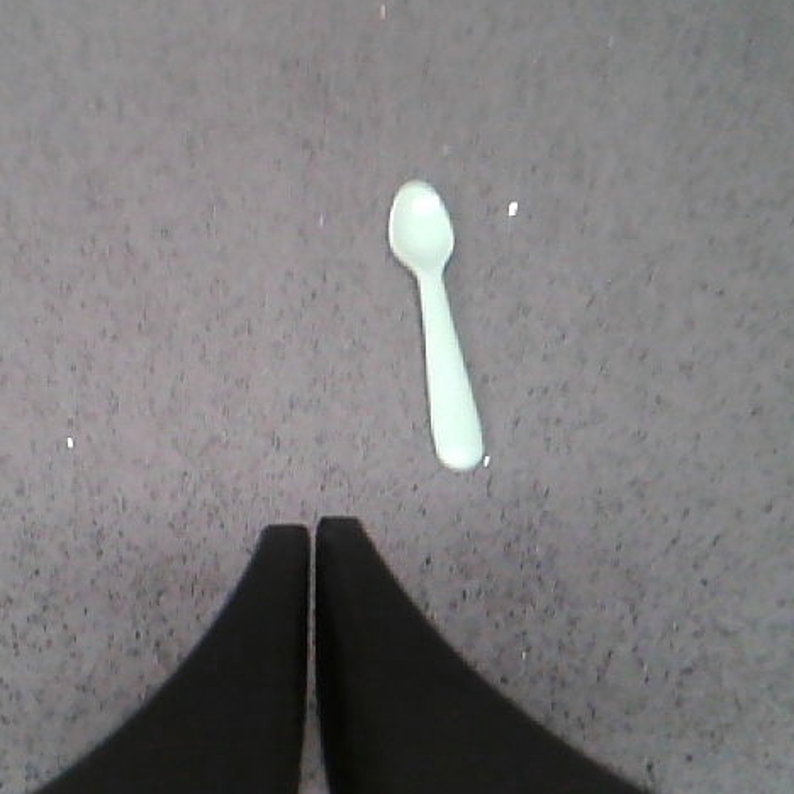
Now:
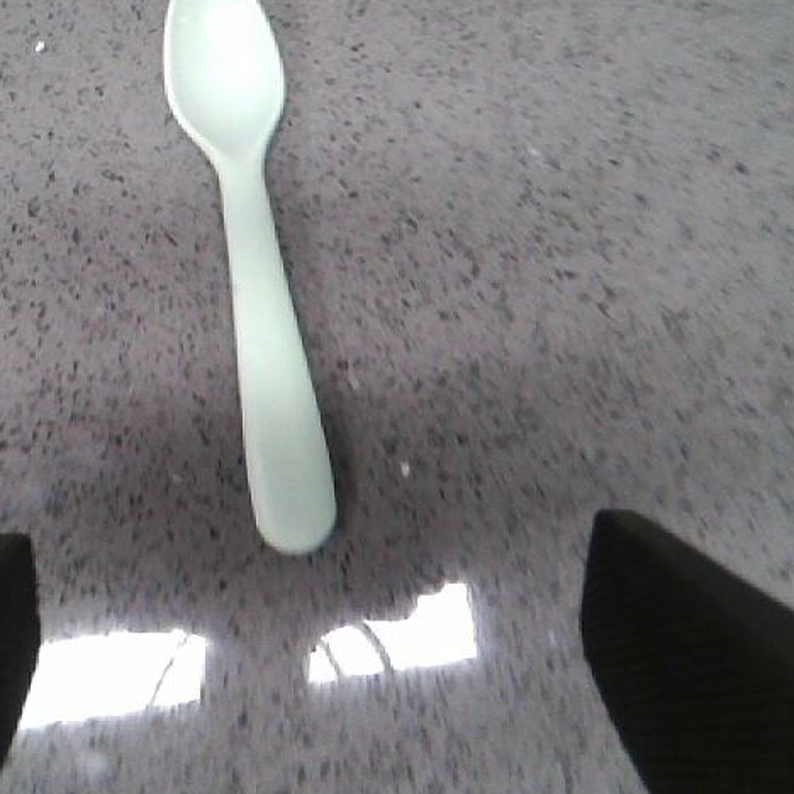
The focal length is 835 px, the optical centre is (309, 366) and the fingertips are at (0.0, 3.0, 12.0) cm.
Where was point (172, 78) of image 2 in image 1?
[393, 232]
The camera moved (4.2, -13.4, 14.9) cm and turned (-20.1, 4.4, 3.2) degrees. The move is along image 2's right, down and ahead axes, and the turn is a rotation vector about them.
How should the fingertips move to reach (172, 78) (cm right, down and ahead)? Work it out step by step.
In image 1: (393, 232)
Lens distortion: small
With the camera's turn undone = (393, 232) rotated by (20.1, -4.4, -3.2) degrees = (317, -103)
Shift in y = -103 − 78 = -181 px
Pixels from centre = -103 − 366 = -469 px
Depth = (focal length × move down − pixels from centre × move ahead) / shift = (835 × (-13.4) − (-469) × 14.9) / (-181) = (-11189 − (-6988.1)) / (-181) = -4200.9 / (-181) = 23.2 cm
Right of the camera = (x − centre x) × depth / focal length = (172 − 309) × 23.2 / 835 = -3.8 cm
Down from the camera = (y − centre y) × depth / focal length = (78 − 366) × 23.2 / 835 = -8.0 cm
Offset = (right, down, depth) − fingertips = (-3.8, -8.0, 23.2) − (0.0, 3.0, 12.0) = (-3.8, -11.0, 11.2) cm
Would closing now pinch that exact spot? no
